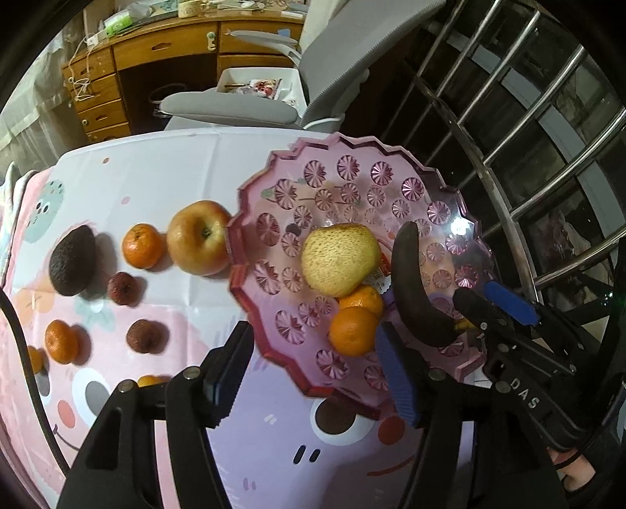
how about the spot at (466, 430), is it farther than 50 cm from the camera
No

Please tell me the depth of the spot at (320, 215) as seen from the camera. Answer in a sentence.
Its depth is about 25.6 cm.

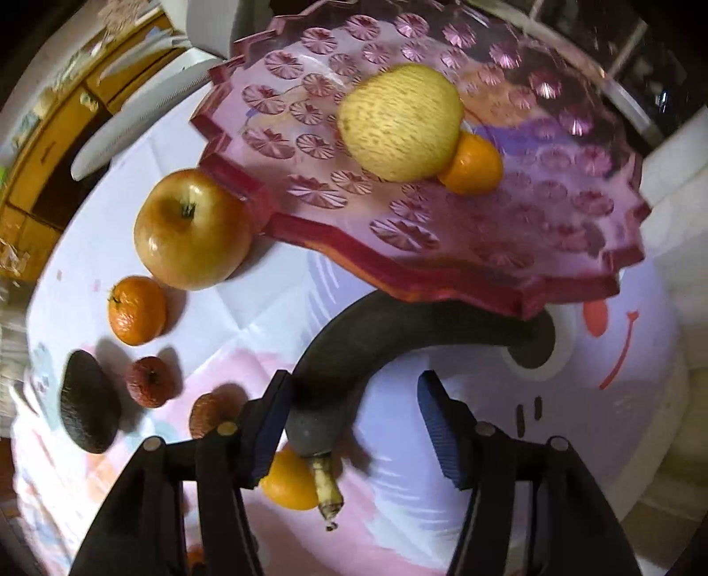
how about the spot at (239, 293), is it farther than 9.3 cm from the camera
Yes

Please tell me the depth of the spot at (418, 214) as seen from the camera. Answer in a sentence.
Its depth is about 12.3 cm.

